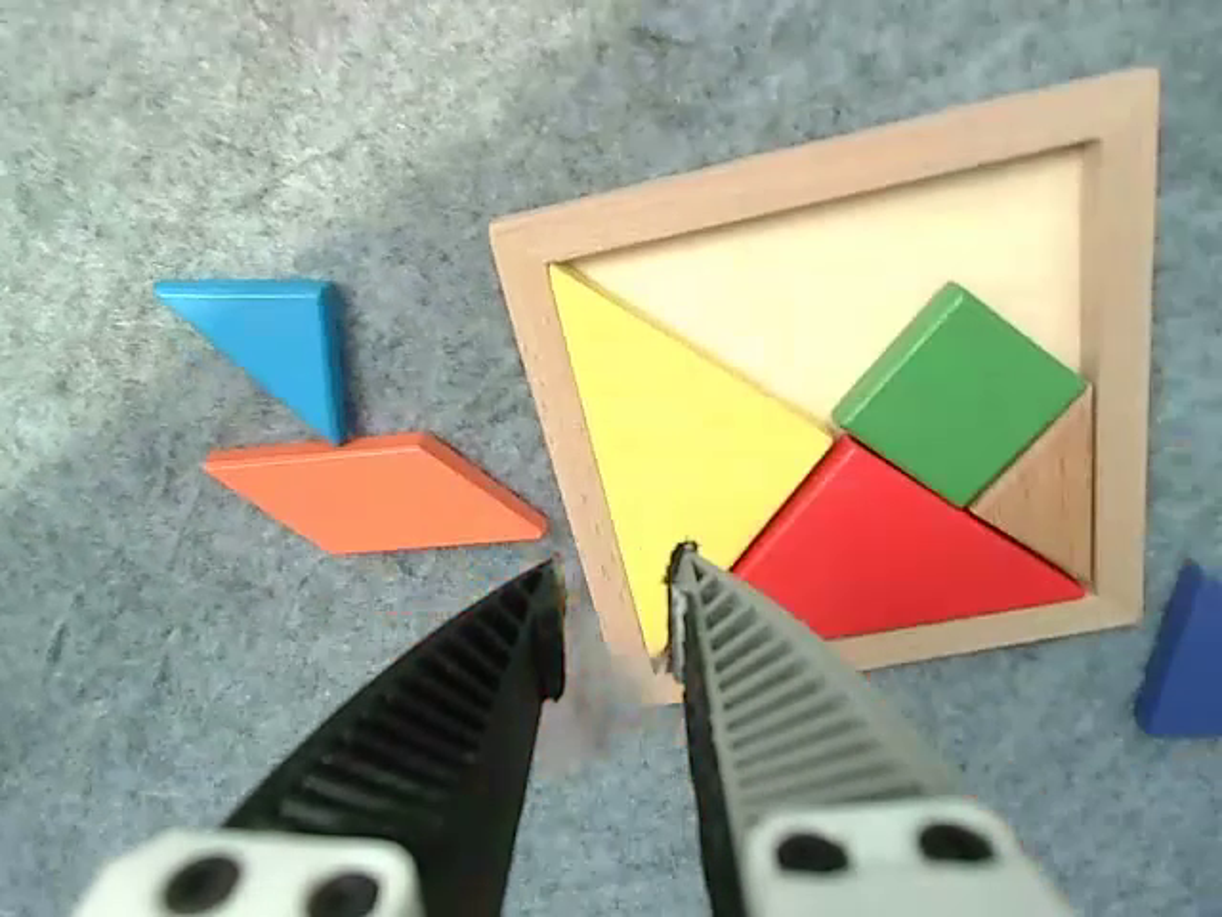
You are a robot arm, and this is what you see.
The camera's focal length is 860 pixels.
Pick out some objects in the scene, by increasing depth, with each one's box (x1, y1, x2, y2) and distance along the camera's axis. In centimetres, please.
- light blue triangle block: [155, 281, 348, 445]; 17.0 cm
- green square block: [832, 283, 1085, 506]; 17.1 cm
- wooden puzzle tray: [491, 71, 1159, 701]; 17.5 cm
- yellow triangle block: [550, 266, 831, 655]; 17.6 cm
- brown wooden triangle block: [970, 388, 1094, 583]; 18.1 cm
- orange parallelogram block: [204, 434, 546, 554]; 18.4 cm
- red triangle block: [733, 436, 1085, 638]; 18.7 cm
- dark blue block: [1134, 562, 1222, 737]; 20.3 cm

